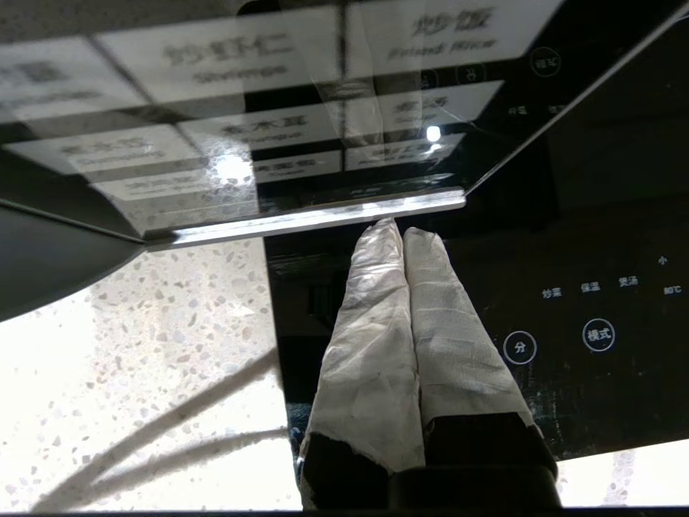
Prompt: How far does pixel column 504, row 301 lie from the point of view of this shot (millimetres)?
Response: About 179 millimetres.

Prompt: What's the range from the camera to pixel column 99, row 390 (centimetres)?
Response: Its depth is about 17.7 centimetres.

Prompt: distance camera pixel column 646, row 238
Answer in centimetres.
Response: Estimated at 18.4 centimetres.

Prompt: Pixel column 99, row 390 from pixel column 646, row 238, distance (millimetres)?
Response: My estimate is 222 millimetres.

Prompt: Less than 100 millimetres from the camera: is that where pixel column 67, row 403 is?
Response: No

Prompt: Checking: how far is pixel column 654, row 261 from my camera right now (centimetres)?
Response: Looks like 18.4 centimetres.

